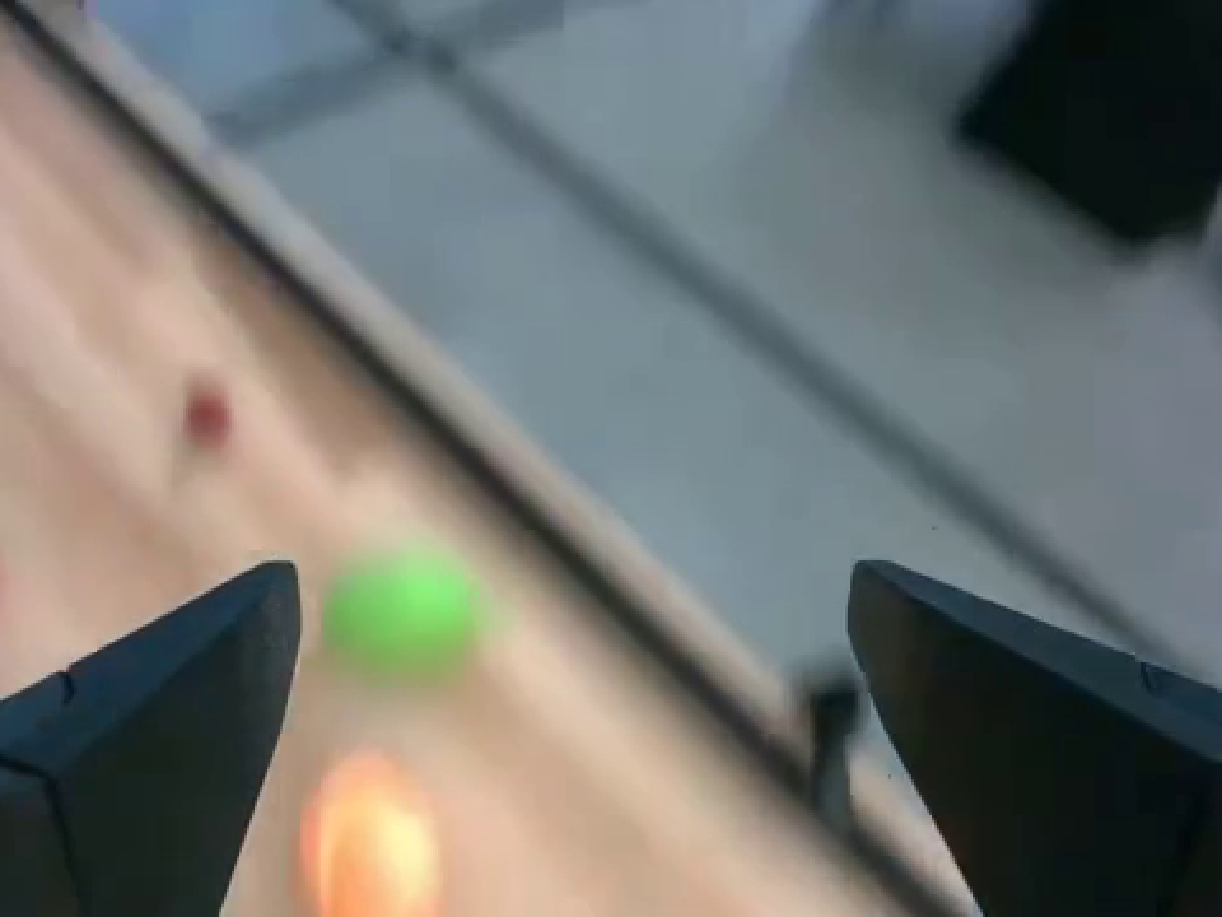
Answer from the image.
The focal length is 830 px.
How wide does the hand have to open to take the green fruit at (403, 622)?
A) 2.6 in
B) 5.8 in
C) 3.9 in
D) 8.5 in
A) 2.6 in
Need depth of the green fruit at (403, 622) from the camera.
A) 4.6 in
B) 8.0 in
C) 14.0 in
C) 14.0 in
